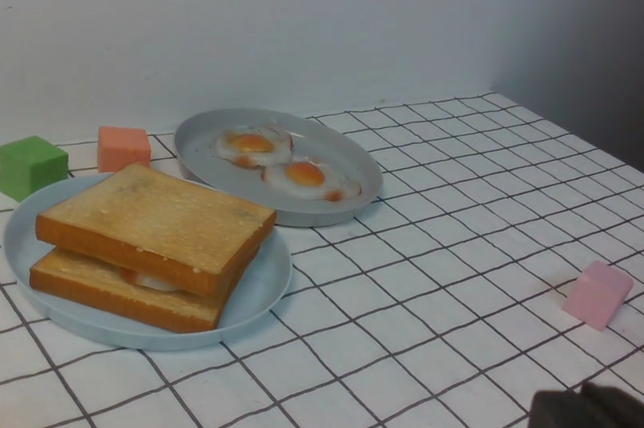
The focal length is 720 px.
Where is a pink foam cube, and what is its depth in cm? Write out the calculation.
Location: (600, 291)
Endpoints: (582, 319), (614, 267)
Apparent size = √((614 − 582)² + (319 − 267)²) = 61 px
Real size ≈ 4.7 cm
Distance from the camera = focal length × real size / apparent size = 720 × 4.7 / 61 = 55.5 cm
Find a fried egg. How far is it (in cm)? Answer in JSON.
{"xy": [253, 148], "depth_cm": 66.3}
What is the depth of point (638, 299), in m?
0.62
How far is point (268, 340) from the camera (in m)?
0.46
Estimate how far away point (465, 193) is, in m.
0.72
